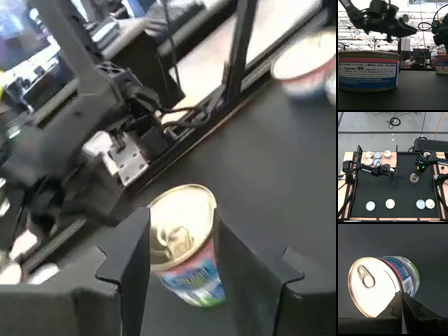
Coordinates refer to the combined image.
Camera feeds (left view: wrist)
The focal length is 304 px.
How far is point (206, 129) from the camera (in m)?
0.479
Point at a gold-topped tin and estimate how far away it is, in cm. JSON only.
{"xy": [184, 244], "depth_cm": 22.9}
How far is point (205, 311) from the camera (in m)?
0.268
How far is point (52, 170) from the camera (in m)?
0.215
